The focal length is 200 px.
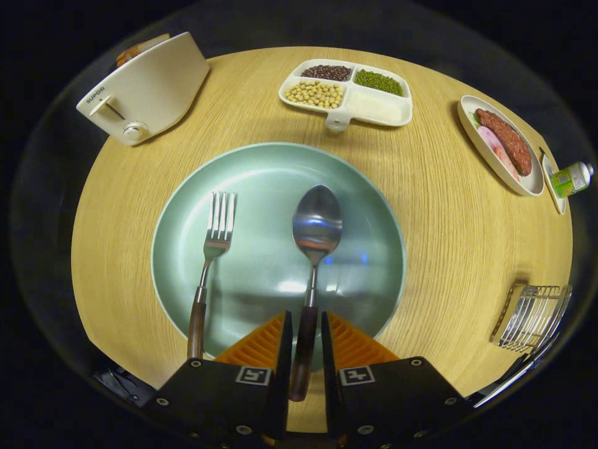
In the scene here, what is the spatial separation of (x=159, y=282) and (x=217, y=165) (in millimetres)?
133

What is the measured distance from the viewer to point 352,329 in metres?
0.108

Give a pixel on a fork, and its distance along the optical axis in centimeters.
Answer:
(213,240), 17.2 centimeters

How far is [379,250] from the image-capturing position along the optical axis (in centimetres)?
15.5

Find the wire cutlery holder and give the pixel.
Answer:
(533, 315)

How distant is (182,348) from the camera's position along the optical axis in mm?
158

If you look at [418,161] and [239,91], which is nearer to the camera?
[418,161]

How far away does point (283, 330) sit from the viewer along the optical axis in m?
0.112

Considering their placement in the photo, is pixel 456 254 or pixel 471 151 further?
pixel 471 151

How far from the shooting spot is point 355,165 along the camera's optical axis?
0.189m

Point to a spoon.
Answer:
[316, 221]

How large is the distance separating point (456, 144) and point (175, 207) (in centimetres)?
33.7

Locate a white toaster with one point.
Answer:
(144, 90)

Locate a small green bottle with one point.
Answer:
(570, 179)

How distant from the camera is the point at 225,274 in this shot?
6.64 inches

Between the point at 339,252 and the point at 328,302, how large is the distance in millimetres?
49

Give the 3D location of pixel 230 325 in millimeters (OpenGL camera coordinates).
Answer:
(-64, -105, -157)

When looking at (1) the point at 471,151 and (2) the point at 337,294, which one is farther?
(1) the point at 471,151

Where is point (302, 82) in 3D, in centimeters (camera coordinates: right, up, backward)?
(0.1, 21.7, -20.6)

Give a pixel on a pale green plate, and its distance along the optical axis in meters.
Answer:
(271, 174), 0.182 meters

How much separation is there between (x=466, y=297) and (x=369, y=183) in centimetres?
17.8

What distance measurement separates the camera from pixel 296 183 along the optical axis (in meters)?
0.179

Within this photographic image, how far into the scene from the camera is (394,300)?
0.133m
